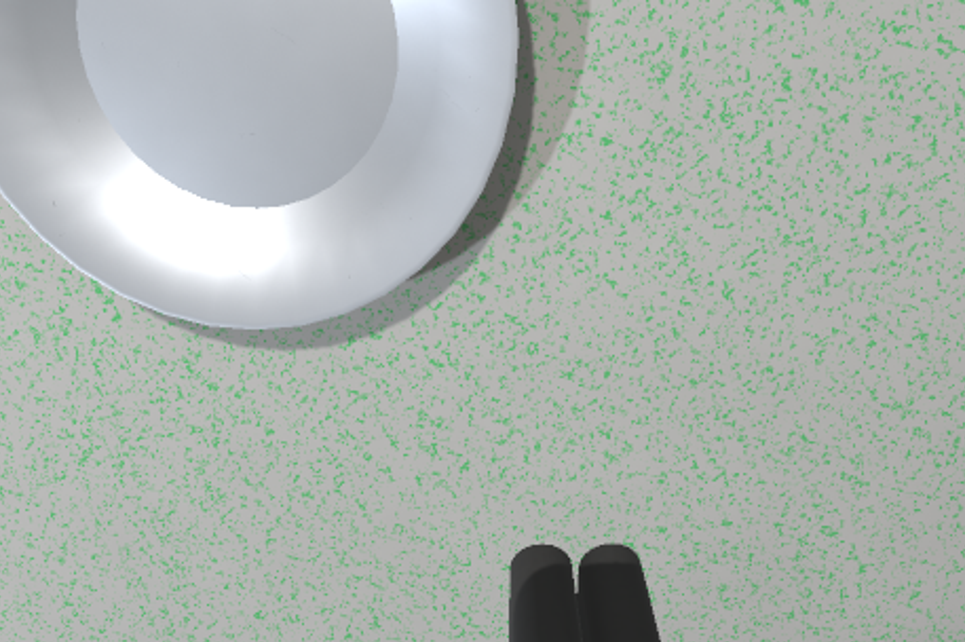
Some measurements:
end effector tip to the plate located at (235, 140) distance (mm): 300
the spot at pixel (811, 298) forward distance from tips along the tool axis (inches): 10
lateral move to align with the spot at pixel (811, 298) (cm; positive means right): +13
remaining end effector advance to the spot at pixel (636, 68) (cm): 27
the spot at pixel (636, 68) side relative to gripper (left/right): right
